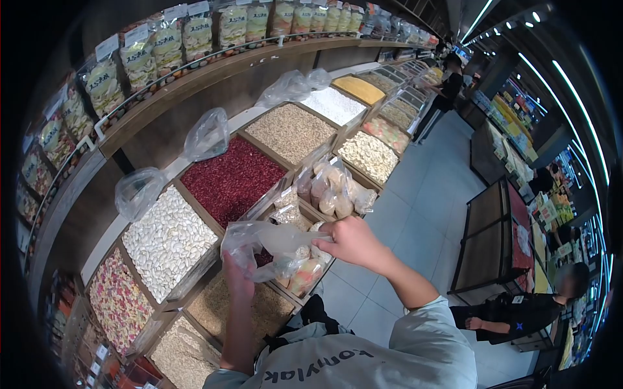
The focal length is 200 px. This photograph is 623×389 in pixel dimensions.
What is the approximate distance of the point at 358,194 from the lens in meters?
0.921

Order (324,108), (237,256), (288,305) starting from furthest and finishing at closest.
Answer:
(324,108) > (288,305) > (237,256)

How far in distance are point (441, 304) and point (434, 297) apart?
0.084 feet

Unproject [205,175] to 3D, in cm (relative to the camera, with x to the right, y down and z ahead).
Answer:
(-42.2, -11.7, 63.1)

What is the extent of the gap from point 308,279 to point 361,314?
1160mm

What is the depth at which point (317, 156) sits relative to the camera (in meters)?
0.883

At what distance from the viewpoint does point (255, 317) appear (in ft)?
2.039

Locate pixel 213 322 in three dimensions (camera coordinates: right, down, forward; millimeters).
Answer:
(-407, 437, 577)

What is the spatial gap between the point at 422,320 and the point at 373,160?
2.915ft

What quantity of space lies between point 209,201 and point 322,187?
48.6cm

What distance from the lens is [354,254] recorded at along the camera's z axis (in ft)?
1.120

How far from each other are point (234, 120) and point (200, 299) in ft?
2.653

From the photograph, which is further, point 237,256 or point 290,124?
point 290,124

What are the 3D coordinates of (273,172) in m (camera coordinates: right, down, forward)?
(-0.179, -0.132, 0.724)

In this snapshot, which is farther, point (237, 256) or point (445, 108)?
point (445, 108)

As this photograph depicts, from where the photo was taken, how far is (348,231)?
13.28 inches

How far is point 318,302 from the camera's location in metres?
1.370

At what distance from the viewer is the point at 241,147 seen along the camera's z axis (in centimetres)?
73.4

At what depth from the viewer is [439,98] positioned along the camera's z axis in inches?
84.96

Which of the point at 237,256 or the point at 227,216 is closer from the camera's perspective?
the point at 237,256

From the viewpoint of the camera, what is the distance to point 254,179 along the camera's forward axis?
696 millimetres

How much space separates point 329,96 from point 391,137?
513mm

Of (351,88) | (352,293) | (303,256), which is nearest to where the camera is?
(303,256)
